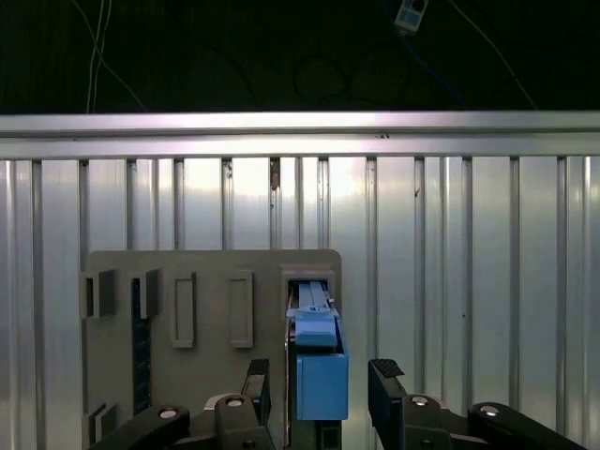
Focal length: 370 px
distance camera to pixel (532, 52) (cm): 113.6
farthest of the slatted metal table at (469, 282) and pixel (314, 57): pixel (314, 57)
pixel (33, 294) z-depth (cm): 30.9
Distance (the slatted metal table at (469, 282), pixel (33, 294)) (cm): 36.7
deeper object, pixel (62, 23) vs pixel (326, 199): pixel (62, 23)
depth to pixel (458, 142) (cm): 30.7
pixel (538, 307) depth (cm): 31.0
